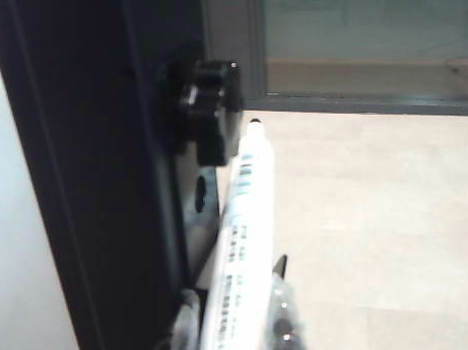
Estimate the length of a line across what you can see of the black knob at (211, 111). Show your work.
Real size: about 2.1 cm
Opposite edges: (211, 61), (211, 164)
Apparent size = 164 - 61 = 103 px
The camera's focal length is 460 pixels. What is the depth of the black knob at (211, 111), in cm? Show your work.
Distance from the camera = focal length * real size / apparent size = 460 * 2.1 / 103 = 9.4 cm
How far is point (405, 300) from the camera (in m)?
1.112
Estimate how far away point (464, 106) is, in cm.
183.0
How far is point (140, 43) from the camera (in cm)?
7.7
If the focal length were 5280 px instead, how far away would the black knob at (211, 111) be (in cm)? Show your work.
Distance from the camera = focal length * real size / apparent size = 5280 * 2.1 / 103 = 107.7 cm
